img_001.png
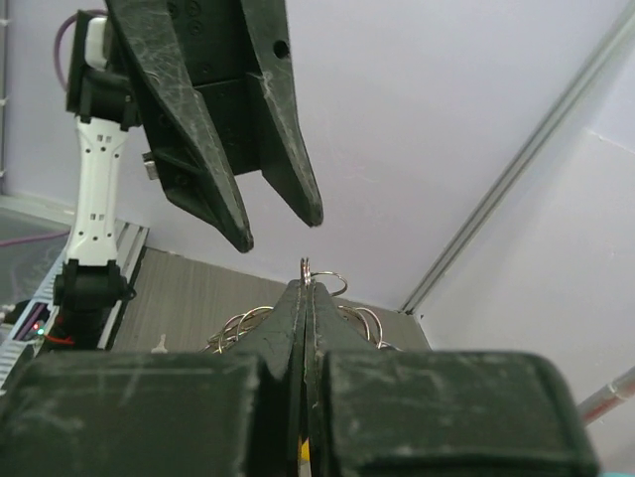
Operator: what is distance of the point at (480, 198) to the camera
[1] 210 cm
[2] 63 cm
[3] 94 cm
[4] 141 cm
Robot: 3
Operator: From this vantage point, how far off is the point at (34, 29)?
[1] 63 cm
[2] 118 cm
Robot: 1
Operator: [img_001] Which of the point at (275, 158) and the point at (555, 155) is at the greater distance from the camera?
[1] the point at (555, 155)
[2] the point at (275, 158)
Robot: 1
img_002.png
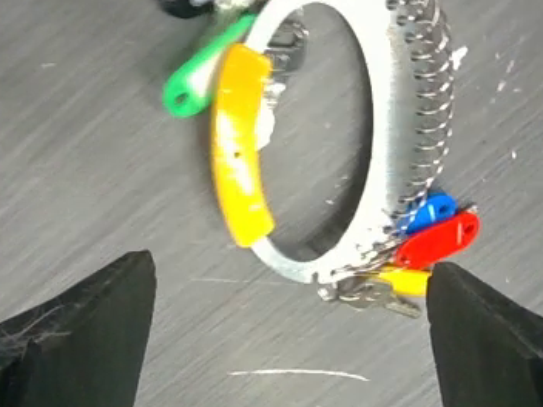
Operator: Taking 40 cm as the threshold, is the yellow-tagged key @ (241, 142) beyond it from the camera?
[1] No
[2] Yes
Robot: 1
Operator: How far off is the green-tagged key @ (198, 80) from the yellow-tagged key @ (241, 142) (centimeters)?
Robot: 3 cm
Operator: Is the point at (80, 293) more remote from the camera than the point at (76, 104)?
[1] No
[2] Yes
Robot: 1
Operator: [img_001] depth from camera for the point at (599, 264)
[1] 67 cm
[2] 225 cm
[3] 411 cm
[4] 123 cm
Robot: 1
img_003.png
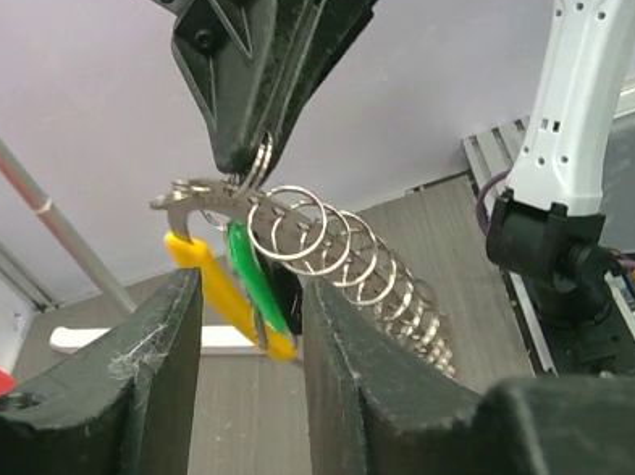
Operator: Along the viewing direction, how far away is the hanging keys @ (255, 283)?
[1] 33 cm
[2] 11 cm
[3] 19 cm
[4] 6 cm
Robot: 3
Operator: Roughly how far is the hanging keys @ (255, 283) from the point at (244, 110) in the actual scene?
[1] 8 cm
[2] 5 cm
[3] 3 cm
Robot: 2
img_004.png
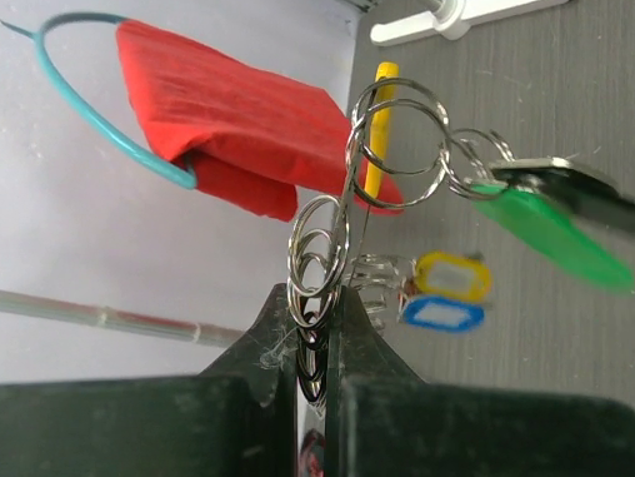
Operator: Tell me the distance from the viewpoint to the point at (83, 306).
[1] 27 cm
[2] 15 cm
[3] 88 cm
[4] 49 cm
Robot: 4
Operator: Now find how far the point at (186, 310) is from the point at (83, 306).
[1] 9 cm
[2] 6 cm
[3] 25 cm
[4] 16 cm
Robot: 3
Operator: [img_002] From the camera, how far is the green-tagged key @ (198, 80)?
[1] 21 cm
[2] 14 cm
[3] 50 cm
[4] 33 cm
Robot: 1
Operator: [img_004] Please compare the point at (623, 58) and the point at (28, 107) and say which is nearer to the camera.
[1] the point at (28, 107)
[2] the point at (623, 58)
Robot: 2
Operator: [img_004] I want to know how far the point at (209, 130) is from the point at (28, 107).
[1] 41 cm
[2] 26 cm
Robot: 1
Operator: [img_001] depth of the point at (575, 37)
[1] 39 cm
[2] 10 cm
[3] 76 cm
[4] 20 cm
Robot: 3
